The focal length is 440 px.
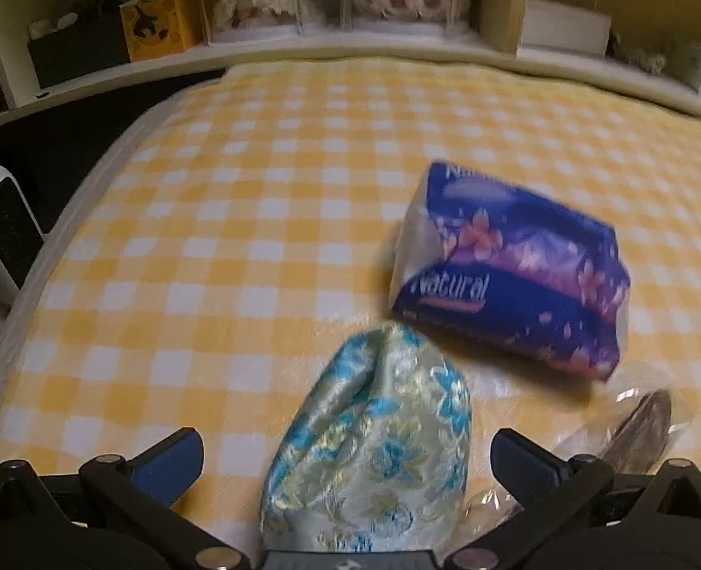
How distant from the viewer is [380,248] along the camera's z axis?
9.82 inches

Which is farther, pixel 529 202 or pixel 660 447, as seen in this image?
pixel 529 202

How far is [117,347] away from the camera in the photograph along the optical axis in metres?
0.195

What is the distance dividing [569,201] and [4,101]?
2.444ft

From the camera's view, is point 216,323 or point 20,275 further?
point 20,275

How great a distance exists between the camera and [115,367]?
0.188m

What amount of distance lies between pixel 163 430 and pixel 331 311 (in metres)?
0.099

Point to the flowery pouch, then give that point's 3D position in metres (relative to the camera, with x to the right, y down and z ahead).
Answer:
[377, 436], at (0.007, 0.039, 0.109)

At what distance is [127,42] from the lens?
486 mm

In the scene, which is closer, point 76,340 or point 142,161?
point 76,340

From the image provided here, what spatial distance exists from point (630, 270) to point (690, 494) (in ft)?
0.771

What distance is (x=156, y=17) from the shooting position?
0.466 metres

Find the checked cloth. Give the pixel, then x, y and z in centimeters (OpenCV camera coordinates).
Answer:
(232,232), at (-7.1, -3.2, 25.4)

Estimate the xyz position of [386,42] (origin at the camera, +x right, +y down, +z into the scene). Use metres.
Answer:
(0.044, -0.300, 0.477)

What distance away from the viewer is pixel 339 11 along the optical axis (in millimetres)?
516

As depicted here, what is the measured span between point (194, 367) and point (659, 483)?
18.6cm

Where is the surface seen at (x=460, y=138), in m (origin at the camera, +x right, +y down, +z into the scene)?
(0.091, -0.123, 0.343)

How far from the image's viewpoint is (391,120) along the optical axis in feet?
1.169

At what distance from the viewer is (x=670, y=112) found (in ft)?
1.477
